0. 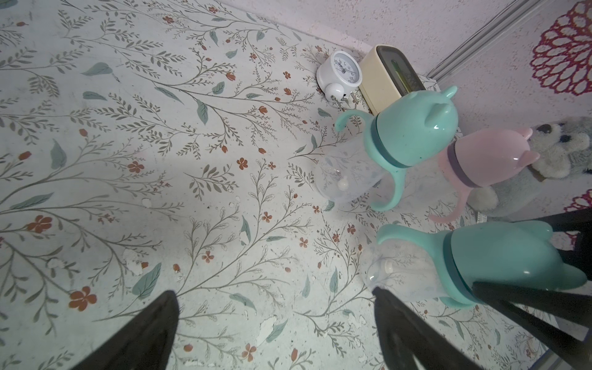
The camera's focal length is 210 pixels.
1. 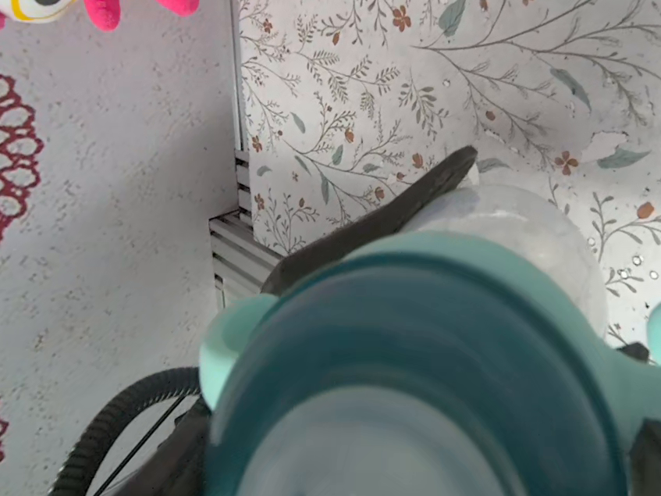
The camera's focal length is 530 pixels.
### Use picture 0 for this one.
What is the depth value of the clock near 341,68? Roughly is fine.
40 centimeters

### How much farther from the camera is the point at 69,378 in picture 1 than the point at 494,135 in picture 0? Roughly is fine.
42 centimeters

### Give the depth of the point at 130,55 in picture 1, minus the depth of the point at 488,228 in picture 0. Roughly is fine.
40 centimeters

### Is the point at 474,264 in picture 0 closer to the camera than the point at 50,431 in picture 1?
Yes

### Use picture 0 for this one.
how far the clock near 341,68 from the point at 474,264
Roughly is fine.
36 centimeters

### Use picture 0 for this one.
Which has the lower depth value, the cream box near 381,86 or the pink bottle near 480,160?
The pink bottle

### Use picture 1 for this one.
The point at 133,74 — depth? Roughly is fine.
60 centimeters

